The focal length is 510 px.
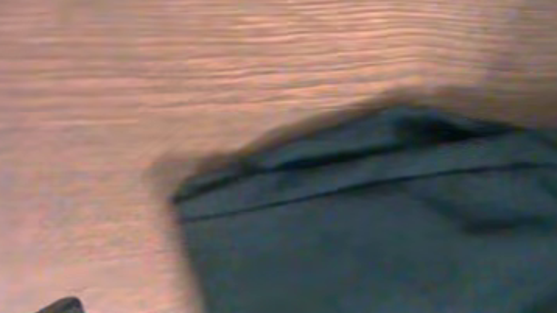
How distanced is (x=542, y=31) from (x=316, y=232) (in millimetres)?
186

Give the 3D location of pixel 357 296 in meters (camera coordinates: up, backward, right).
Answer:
(-0.074, -0.266, 0.042)

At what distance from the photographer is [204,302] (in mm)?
267

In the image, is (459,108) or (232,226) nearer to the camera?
(232,226)

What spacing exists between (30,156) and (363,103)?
0.574 feet

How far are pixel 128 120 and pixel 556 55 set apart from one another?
0.254 meters

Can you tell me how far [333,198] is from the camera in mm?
271

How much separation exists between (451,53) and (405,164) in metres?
0.074

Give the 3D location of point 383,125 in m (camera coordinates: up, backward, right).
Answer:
(0.017, -0.278, 0.059)

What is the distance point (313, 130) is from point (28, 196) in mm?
148

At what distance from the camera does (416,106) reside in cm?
28.2

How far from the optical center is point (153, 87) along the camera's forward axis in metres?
0.275

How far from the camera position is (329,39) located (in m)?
0.282

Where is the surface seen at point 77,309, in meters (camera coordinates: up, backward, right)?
(-0.028, -0.098, -0.036)

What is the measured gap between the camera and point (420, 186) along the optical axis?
0.898 feet

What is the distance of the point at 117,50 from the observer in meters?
0.274

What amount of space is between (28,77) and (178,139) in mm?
80

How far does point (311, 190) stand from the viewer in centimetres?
27.0

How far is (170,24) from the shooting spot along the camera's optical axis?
0.906ft
